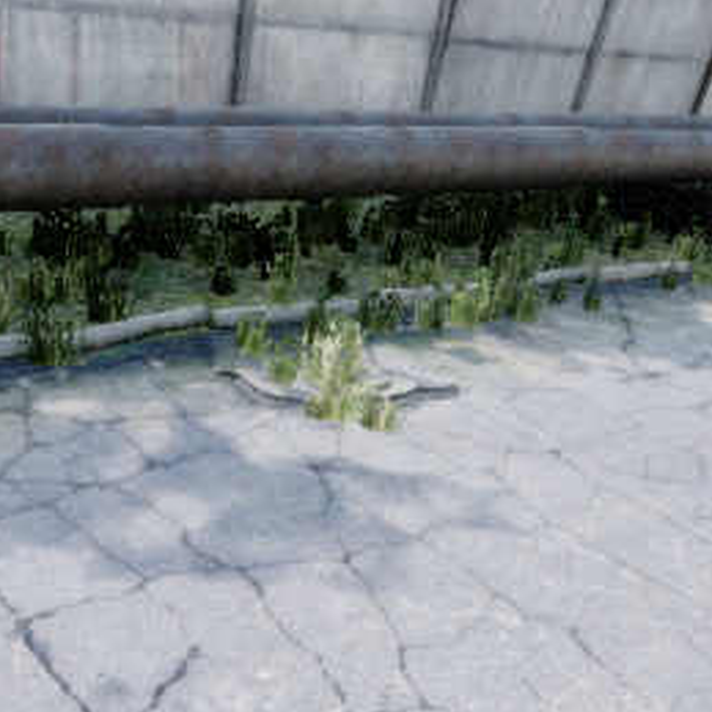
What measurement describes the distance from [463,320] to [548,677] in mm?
4417

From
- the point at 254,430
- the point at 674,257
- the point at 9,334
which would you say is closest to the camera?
the point at 254,430

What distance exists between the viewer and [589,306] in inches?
347

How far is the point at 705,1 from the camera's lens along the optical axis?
15153 millimetres

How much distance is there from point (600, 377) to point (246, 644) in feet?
14.5

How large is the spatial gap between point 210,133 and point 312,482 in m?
3.51

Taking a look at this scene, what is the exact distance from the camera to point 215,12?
33.1ft

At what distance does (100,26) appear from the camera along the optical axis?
9.29m

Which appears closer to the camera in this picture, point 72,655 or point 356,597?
point 72,655

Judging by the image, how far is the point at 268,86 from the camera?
10836 millimetres

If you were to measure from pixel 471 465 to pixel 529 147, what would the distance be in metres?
4.97

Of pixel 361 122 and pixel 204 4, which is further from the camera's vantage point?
pixel 204 4

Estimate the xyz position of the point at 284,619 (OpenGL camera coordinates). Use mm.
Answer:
(-311, -1145, -3670)

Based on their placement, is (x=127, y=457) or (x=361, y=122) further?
(x=361, y=122)

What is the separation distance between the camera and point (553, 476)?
5.43 metres

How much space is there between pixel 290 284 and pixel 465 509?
9.61 feet

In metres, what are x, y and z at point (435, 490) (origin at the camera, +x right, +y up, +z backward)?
(0.42, -0.78, -5.02)

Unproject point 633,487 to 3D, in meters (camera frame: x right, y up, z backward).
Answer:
(1.59, -0.82, -5.46)

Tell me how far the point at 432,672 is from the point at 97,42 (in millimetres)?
7873

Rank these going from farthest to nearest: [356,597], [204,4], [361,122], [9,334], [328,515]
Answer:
[204,4], [361,122], [9,334], [328,515], [356,597]

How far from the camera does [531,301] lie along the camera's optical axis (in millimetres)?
8125

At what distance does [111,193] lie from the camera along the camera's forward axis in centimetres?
670

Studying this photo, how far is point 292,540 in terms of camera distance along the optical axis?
427 cm
